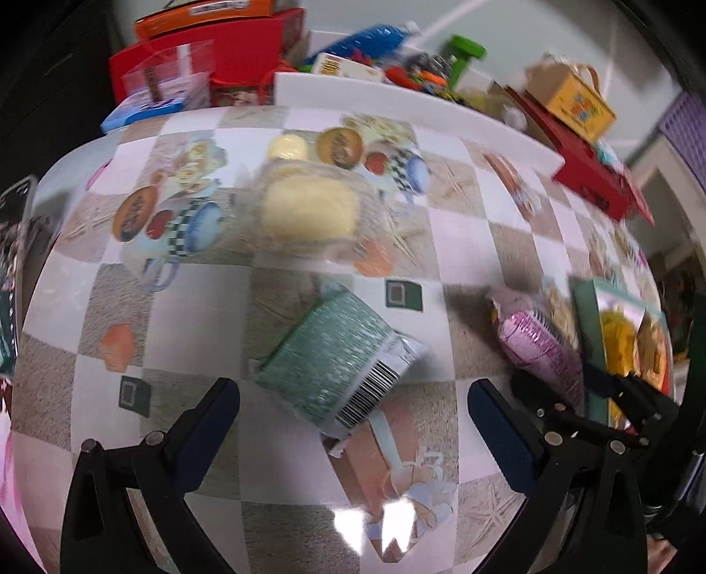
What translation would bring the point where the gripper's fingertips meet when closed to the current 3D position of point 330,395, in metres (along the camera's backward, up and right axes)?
(0.020, -0.004, -0.009)

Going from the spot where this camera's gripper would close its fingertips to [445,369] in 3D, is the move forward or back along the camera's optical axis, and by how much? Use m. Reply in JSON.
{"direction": "forward", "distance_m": 0.023}

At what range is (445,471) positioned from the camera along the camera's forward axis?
129 mm

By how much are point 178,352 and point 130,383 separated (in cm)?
3.9

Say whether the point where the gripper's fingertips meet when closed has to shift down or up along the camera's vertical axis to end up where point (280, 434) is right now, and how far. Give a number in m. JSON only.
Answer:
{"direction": "down", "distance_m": 0.031}

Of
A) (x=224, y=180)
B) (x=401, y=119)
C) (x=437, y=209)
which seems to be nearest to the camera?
(x=224, y=180)

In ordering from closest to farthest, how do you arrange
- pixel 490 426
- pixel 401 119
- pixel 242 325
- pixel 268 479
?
pixel 490 426, pixel 268 479, pixel 242 325, pixel 401 119

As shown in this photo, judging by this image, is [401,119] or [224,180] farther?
[401,119]

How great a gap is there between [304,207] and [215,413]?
0.100m

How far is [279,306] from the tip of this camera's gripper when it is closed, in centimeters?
5.5

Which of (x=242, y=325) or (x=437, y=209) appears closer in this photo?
(x=242, y=325)

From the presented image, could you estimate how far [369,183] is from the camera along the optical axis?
0.193 metres

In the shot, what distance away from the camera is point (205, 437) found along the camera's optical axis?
73 mm

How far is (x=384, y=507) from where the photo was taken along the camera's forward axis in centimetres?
11.6

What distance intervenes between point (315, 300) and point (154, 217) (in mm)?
136

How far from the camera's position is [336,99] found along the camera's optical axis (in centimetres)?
22.9

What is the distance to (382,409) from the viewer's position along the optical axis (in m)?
0.138

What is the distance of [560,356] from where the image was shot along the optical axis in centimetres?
12.4

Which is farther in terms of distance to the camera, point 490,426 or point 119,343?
point 119,343

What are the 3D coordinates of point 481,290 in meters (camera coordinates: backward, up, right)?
(-0.182, 0.009, 0.094)

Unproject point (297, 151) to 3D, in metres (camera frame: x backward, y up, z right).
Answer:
(-0.148, 0.095, -0.034)

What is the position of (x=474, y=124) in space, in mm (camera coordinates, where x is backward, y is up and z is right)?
(-248, 214, 147)

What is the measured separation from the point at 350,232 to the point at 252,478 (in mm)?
137

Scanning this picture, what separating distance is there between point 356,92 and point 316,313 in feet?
0.817

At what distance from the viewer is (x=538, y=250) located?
0.216 m

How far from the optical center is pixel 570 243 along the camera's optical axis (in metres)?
0.237

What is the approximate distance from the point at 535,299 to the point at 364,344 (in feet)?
0.553
